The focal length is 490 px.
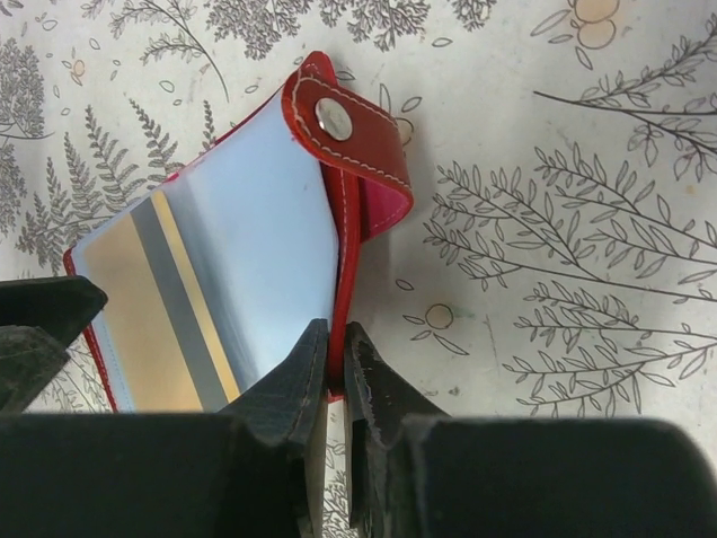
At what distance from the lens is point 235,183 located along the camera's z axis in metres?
0.17

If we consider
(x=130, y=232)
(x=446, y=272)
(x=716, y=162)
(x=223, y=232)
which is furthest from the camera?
(x=130, y=232)

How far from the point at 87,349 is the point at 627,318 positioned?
22.3cm

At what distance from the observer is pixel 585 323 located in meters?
0.13

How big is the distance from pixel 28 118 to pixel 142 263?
0.374ft

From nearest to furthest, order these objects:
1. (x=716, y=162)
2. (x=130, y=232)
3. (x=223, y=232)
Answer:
(x=716, y=162) → (x=223, y=232) → (x=130, y=232)

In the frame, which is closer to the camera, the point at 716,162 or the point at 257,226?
the point at 716,162

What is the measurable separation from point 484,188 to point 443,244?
2.0cm

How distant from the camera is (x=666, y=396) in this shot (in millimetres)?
126

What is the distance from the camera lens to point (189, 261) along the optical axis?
18.5cm

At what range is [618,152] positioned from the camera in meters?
0.13

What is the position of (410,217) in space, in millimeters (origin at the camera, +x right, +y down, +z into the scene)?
(16, -16, 153)

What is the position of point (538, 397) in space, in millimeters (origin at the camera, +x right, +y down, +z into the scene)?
(51, 36, 139)

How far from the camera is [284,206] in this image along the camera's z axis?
6.17 inches

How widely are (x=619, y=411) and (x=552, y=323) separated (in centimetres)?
2.8

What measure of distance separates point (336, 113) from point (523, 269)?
68 millimetres

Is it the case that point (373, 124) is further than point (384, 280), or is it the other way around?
point (384, 280)

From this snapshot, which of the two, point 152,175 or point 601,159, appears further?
point 152,175

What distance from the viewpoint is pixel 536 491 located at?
0.100ft

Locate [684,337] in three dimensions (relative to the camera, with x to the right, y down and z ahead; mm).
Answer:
(81, 17, 124)

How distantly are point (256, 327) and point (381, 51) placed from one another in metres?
0.10

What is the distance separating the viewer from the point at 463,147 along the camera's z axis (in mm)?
145

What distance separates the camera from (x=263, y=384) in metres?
0.09
